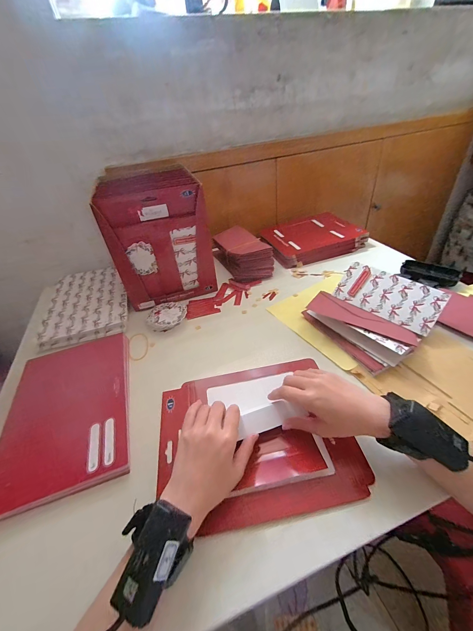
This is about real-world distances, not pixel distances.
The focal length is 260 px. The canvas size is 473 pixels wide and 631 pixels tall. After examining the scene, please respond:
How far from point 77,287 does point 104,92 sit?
0.45m

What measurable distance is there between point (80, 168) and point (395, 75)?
3.087 ft

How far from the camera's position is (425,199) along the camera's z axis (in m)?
1.19

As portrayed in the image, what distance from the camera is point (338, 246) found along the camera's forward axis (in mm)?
726

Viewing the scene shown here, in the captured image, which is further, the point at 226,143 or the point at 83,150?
the point at 226,143

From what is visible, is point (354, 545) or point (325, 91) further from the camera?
point (325, 91)

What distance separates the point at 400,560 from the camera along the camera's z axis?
60.8 centimetres

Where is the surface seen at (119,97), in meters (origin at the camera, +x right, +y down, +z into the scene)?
(-0.265, -0.497, 0.584)

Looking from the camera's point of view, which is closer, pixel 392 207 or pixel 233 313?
pixel 233 313

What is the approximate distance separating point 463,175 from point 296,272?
1017 millimetres

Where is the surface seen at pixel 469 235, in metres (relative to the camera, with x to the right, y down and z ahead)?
(1.031, -0.354, 1.137)

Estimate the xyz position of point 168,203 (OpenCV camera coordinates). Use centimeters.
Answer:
(-13.1, -21.5, 49.4)

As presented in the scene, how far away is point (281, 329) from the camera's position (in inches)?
20.08

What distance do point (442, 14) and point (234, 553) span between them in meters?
1.35

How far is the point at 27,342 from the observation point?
1.732ft

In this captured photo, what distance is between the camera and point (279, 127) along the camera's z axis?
28.22 inches

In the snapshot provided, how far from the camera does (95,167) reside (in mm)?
635

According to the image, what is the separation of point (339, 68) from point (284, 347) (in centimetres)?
75.9

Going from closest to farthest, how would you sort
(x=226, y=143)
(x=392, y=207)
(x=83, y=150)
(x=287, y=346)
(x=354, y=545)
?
(x=354, y=545)
(x=287, y=346)
(x=83, y=150)
(x=226, y=143)
(x=392, y=207)

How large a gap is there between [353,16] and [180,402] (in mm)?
977

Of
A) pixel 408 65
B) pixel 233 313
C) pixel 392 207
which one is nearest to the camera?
pixel 233 313

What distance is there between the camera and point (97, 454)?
338 millimetres

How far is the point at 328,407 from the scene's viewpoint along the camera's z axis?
0.992 ft
